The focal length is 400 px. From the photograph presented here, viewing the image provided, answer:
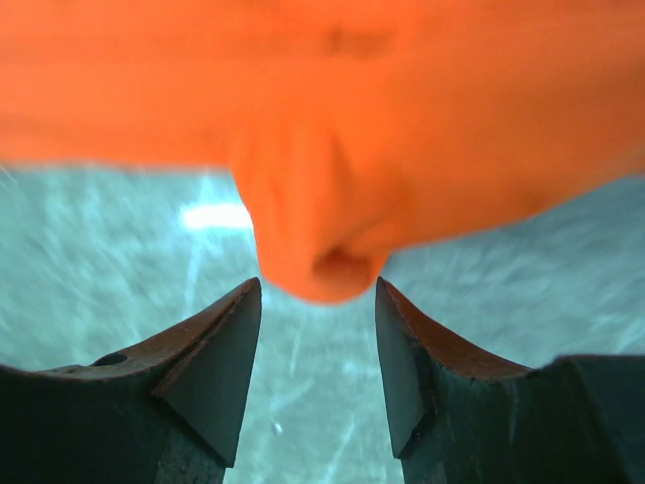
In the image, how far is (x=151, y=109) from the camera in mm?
209

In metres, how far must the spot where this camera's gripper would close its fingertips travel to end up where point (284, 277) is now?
0.061

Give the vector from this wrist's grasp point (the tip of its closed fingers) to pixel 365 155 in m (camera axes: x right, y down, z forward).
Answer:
(0.021, -0.056, 0.027)

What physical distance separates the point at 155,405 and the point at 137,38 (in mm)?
198

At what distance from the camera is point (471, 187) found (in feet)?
0.562

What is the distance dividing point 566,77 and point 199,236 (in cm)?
19.7

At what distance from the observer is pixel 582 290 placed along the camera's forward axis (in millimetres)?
188

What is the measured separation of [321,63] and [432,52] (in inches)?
1.94

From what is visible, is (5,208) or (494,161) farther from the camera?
(5,208)

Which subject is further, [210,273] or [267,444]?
[267,444]

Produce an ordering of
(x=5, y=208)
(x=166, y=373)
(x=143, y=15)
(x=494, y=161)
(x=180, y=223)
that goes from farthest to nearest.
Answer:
(x=5, y=208)
(x=180, y=223)
(x=143, y=15)
(x=494, y=161)
(x=166, y=373)

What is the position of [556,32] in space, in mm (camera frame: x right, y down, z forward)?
(85, -78, 147)

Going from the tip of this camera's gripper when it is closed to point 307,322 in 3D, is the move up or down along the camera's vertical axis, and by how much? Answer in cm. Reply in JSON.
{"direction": "down", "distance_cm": 3.0}

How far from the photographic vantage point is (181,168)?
21.8cm

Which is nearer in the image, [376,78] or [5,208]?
[376,78]

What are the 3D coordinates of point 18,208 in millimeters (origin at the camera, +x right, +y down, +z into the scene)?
(-208, -21, 262)

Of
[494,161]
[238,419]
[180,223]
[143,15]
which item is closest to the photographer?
[238,419]

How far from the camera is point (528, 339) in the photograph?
20.4 centimetres

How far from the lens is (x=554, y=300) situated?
193mm

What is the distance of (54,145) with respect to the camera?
23.0 cm

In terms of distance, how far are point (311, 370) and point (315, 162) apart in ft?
0.441

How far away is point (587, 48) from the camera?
146 millimetres

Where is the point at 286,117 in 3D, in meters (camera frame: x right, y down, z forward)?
(-0.021, -0.058, 0.188)

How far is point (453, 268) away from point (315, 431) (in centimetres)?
14.9

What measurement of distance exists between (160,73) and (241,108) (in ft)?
0.155

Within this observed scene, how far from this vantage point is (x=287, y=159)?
18.8cm

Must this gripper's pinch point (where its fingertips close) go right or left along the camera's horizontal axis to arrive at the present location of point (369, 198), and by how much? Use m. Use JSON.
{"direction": "right", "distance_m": 0.023}
